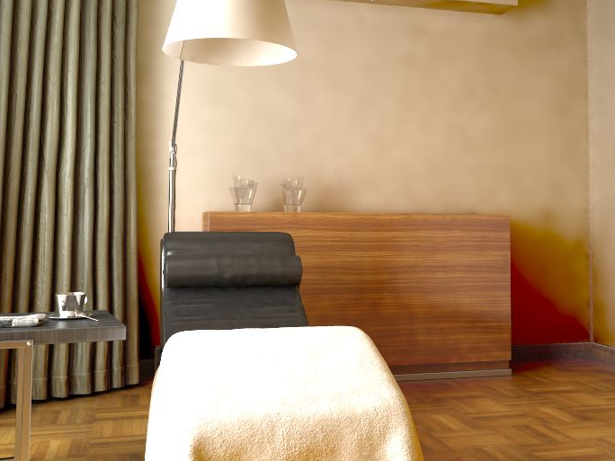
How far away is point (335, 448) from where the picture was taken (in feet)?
6.66

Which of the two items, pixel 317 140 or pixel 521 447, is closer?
pixel 521 447

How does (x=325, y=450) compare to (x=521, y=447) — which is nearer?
(x=325, y=450)

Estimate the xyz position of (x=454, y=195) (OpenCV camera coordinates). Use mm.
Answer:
(900, -214, 4810)

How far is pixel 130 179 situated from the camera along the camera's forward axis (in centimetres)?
418

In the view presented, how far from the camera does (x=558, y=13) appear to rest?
16.3ft

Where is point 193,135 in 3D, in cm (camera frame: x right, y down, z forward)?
(-63, -54, 448)

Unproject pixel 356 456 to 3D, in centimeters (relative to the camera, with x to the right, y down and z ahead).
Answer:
(12, 56, 203)

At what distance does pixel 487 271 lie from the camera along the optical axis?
439 centimetres

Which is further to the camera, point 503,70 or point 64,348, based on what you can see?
point 503,70

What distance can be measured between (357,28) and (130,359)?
226cm

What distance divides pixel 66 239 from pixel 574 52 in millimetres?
3295

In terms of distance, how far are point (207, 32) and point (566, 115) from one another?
10.5 feet

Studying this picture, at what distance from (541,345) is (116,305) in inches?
102

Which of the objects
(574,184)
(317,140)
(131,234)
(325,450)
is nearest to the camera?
(325,450)

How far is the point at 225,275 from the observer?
3318 mm

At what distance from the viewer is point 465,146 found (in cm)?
482

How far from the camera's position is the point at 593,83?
4943 millimetres

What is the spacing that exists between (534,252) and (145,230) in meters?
2.37

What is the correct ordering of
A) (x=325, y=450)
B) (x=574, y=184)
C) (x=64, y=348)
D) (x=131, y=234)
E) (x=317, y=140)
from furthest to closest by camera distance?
(x=574, y=184)
(x=317, y=140)
(x=131, y=234)
(x=64, y=348)
(x=325, y=450)

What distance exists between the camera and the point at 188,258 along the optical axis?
331 centimetres

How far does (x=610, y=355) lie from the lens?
15.8 feet

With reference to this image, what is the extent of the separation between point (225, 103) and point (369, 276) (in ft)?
4.19
